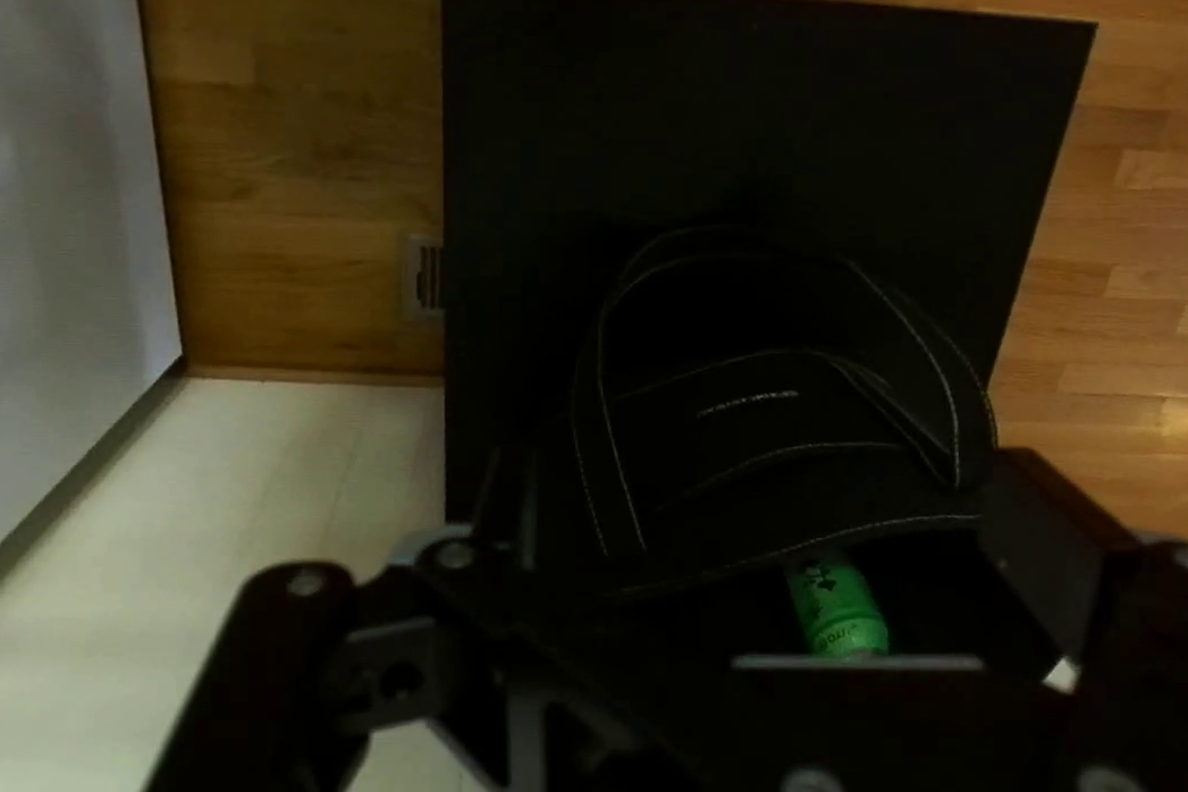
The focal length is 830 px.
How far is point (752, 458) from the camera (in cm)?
60.8
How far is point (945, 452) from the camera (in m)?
0.61
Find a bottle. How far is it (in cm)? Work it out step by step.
Location: (836, 606)
Opposite edges: (801, 625), (873, 598)
Size in the image = sqrt((873 - 801)^2 + (625 - 598)^2) = 77 px
True size: about 6.5 cm
Distance from the camera = focal length * true size / size in the image = 830 * 6.5 / 77 = 70.1 cm
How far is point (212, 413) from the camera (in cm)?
117.5
